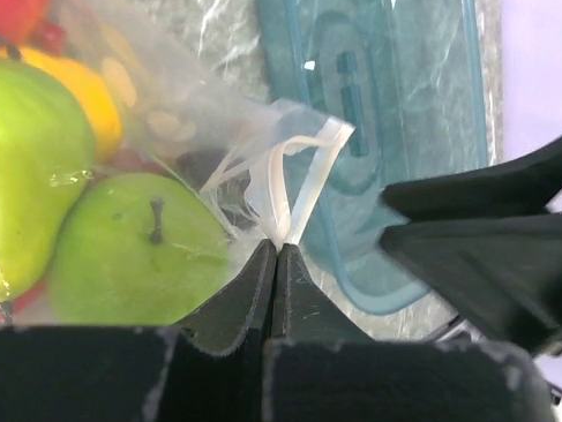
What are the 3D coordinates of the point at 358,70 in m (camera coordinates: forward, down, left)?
(0.456, -0.144, -0.079)

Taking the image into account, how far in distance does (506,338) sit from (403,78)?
373mm

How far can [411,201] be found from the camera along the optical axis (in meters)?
0.24

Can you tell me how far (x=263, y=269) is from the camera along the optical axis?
0.12 m

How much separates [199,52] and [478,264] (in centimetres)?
25.7

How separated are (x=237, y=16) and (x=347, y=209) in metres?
0.21

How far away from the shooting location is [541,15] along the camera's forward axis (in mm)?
640

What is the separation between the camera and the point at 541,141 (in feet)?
2.24

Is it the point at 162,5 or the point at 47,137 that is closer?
the point at 47,137

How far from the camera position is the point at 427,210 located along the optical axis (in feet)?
0.81

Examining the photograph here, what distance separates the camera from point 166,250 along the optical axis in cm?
20.8

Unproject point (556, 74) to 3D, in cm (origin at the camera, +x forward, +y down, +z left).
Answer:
(64.3, -20.3, -40.9)

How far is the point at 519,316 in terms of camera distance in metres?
0.19

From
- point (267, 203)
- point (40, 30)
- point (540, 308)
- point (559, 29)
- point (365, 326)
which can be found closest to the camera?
point (267, 203)

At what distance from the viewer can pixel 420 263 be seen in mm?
196

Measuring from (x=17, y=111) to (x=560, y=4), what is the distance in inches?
28.04

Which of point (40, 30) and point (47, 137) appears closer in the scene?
point (47, 137)

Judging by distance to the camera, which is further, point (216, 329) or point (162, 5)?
point (162, 5)

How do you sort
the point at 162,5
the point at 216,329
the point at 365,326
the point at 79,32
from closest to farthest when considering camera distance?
the point at 216,329 < the point at 79,32 < the point at 162,5 < the point at 365,326

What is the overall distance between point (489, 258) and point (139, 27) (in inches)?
10.55

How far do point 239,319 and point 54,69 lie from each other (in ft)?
0.66

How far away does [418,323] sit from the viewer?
0.57 metres

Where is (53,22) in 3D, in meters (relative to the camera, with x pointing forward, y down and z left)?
(0.243, -0.102, 0.122)
